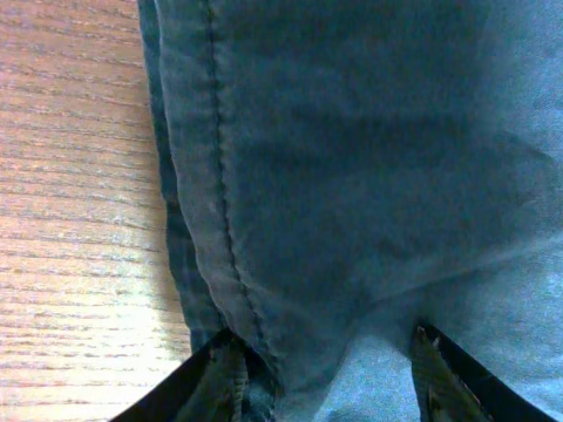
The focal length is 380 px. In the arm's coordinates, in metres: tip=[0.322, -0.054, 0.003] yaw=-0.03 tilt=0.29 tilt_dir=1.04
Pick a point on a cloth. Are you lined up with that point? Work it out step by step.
Cloth: pixel (429, 151)
Spot straight below the gripper: (324, 341)
Offset right in the image ≈ 0.026 m
Offset up in the image ≈ 0.048 m
Image right, in the arm's axes = (cos(yaw), sin(yaw)) = (cos(-0.03), sin(-0.03)) = (1.000, -0.030)
Image up, in the arm's axes = (-sin(yaw), cos(yaw)) = (0.030, 1.000)
Move = offset right · image right + offset up · image up = 0.026 · (1.000, -0.030) + 0.048 · (0.030, 1.000) = (0.027, 0.047) m
New position = tip + move = (0.322, -0.054) + (0.027, 0.047) = (0.349, -0.007) m
Distance to move = √(0.027² + 0.047²) = 0.054 m
Lined up (within 0.02 m)? 0.054 ≥ 0.02, so no
